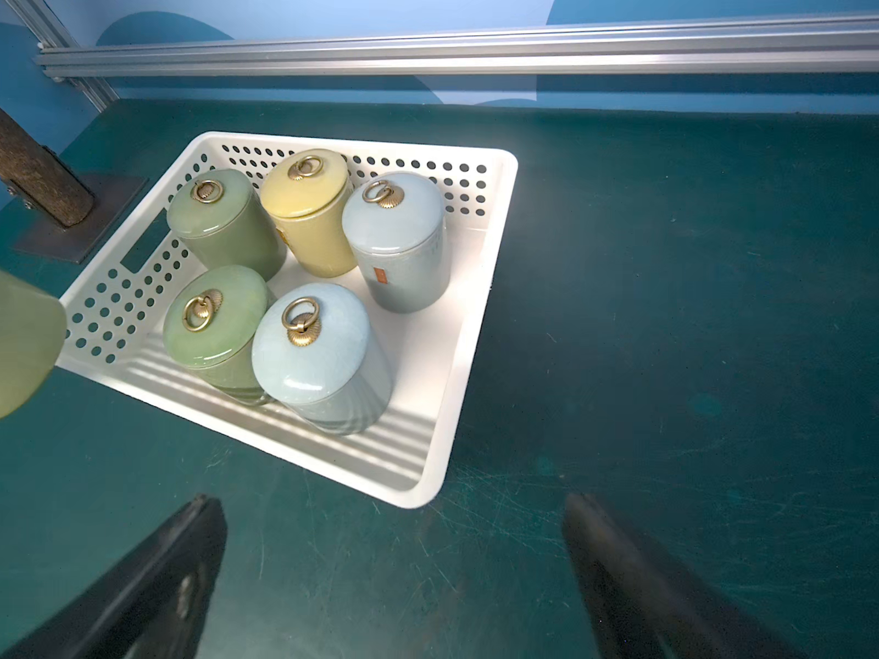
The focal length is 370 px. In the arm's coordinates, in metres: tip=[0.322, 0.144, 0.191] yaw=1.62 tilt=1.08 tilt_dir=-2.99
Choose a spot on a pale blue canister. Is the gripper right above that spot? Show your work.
Pale blue canister: pixel (318, 360)
Spot straight below the gripper: (437, 567)
Offset right in the picture ≈ -0.058 m
Offset up in the picture ≈ 0.096 m
Picture right, in the arm's axes = (cos(yaw), sin(yaw)) = (cos(1.62), sin(1.62)) = (-0.049, 0.999)
Picture up, in the arm's axes = (-sin(yaw), cos(yaw)) = (-0.999, -0.049)
Move = offset right × picture right + offset up × picture up = -0.058 × (-0.049, 0.999) + 0.096 × (-0.999, -0.049) = (-0.093, -0.063) m
Target = tip + move = (0.322, 0.144) + (-0.093, -0.063) = (0.229, 0.081) m
Distance to move = √((-0.093)² + (-0.063)²) = 0.112 m
Lined up (within 0.02 m)? 0.112 ≥ 0.02, so no
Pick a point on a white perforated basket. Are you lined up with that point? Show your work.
White perforated basket: pixel (392, 461)
Spot straight below the gripper: (437, 567)
Offset right in the picture ≈ -0.029 m
Offset up in the picture ≈ 0.063 m
Picture right, in the arm's axes = (cos(yaw), sin(yaw)) = (cos(1.62), sin(1.62)) = (-0.049, 0.999)
Picture up, in the arm's axes = (-sin(yaw), cos(yaw)) = (-0.999, -0.049)
Move = offset right × picture right + offset up × picture up = -0.029 × (-0.049, 0.999) + 0.063 × (-0.999, -0.049) = (-0.062, -0.032) m
Target = tip + move = (0.322, 0.144) + (-0.062, -0.032) = (0.260, 0.112) m
Distance to move = √((-0.062)² + (-0.032)²) = 0.070 m
Lined up (within 0.02 m)? 0.070 ≥ 0.02, so no
